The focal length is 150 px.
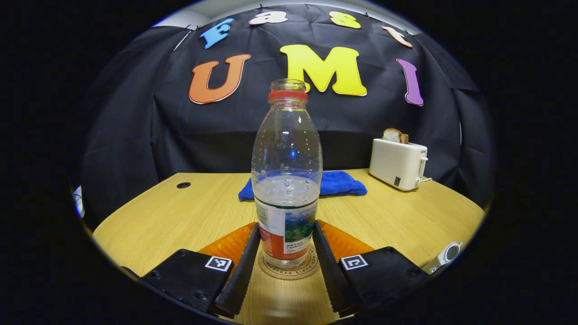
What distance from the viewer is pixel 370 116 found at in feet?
1.626

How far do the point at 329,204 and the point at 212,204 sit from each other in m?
0.275

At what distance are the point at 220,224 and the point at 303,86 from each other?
0.278 meters

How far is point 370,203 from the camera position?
0.953 ft

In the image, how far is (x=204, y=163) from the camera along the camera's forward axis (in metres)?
0.515

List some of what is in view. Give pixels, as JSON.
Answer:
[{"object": "white teapot", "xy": [445, 256]}, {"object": "round coaster", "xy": [290, 273]}, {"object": "water bottle", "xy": [286, 180]}]

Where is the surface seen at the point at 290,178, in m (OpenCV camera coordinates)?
(0.002, 0.011, 0.096)

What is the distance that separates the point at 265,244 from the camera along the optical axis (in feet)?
0.391

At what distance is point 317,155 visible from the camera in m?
0.104

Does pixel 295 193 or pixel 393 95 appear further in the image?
pixel 393 95

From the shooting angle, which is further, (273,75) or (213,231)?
(273,75)

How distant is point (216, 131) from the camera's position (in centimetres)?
47.9

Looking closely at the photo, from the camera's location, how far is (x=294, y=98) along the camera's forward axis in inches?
3.84

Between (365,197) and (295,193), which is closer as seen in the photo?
(295,193)

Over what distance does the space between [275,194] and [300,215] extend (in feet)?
0.092

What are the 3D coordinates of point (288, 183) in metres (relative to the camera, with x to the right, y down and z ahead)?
(0.000, 0.015, 0.096)

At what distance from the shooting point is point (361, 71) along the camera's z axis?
1.440 feet

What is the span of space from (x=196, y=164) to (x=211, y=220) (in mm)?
388
